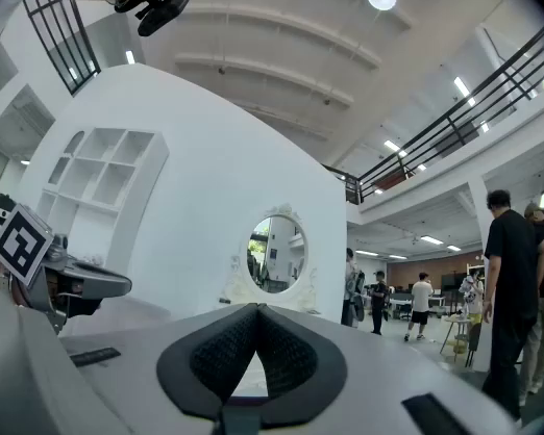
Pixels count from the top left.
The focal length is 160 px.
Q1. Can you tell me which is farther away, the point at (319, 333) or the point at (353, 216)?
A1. The point at (353, 216)

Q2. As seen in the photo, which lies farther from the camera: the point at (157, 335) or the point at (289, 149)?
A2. The point at (289, 149)

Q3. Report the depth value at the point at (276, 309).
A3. Roughly 0.10 metres

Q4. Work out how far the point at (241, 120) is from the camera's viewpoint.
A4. Roughly 1.38 metres

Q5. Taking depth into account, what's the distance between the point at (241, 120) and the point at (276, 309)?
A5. Roughly 1.67 metres

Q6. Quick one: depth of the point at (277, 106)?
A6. Roughly 4.50 metres

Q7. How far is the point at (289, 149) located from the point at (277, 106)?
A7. Roughly 4.26 metres

